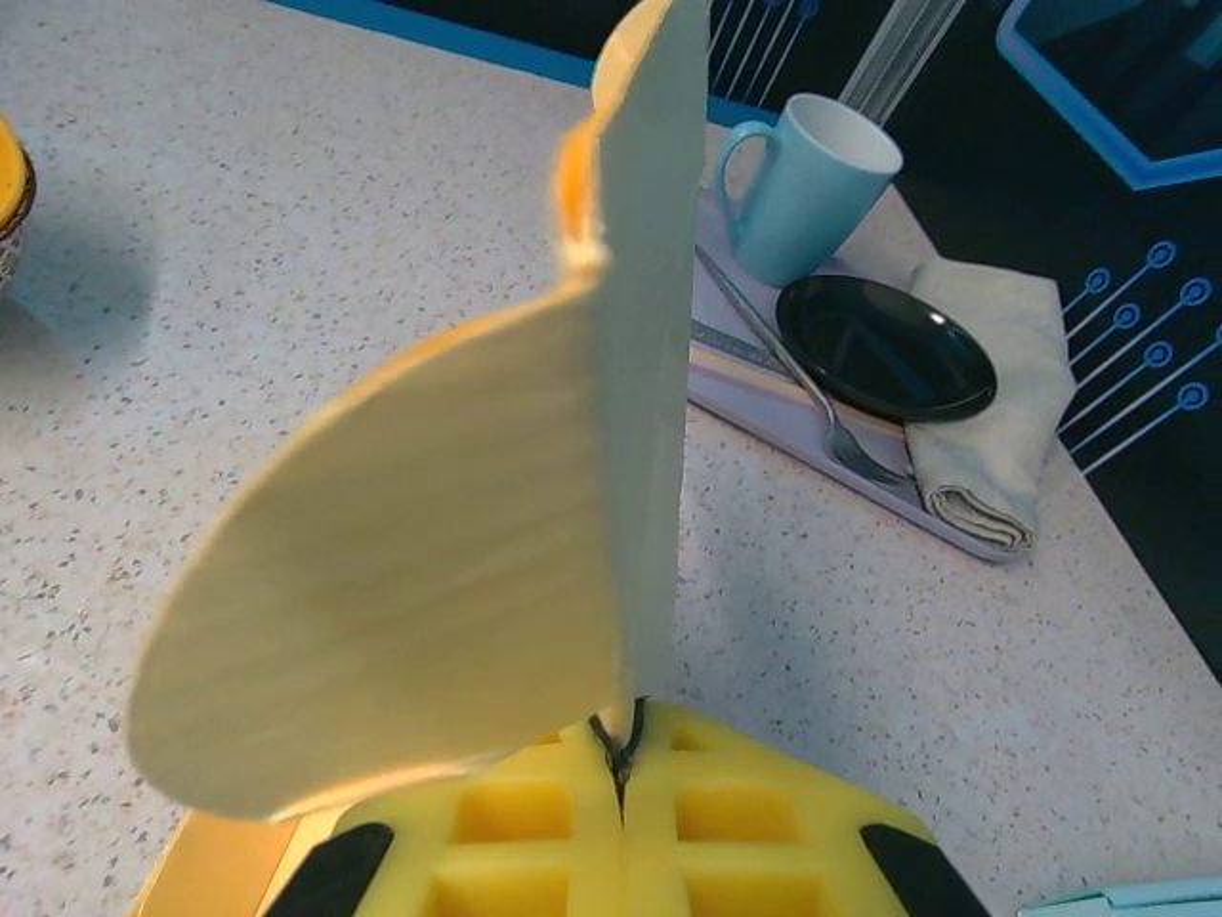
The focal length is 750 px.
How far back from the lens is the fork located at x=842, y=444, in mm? 438 millimeters
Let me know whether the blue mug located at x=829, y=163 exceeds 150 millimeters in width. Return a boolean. false
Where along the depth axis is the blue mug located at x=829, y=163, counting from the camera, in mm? 443 millimeters
